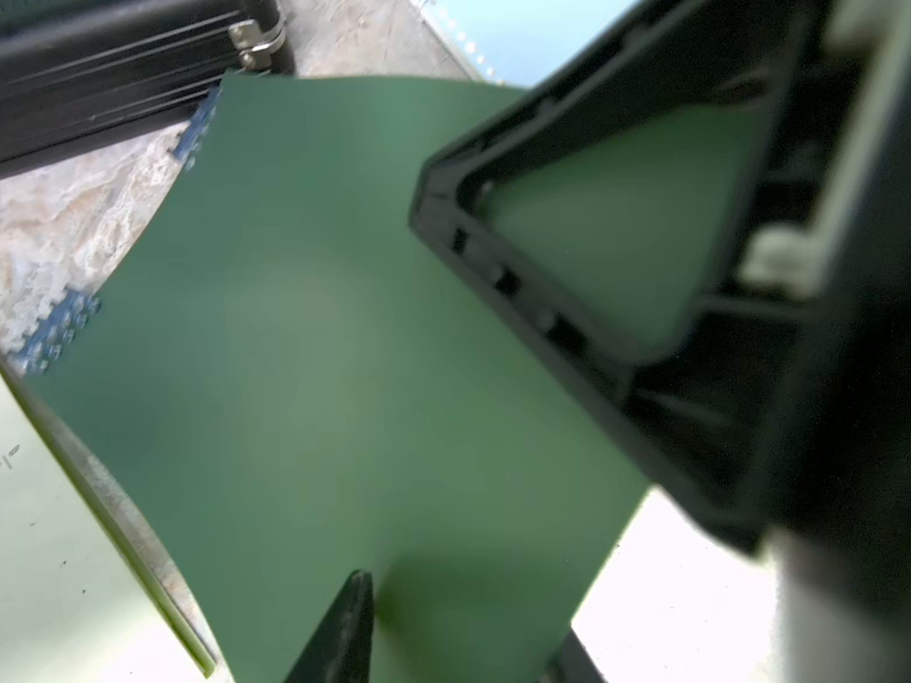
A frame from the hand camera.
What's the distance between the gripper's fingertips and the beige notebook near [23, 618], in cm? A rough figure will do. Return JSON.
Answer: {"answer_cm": 23}
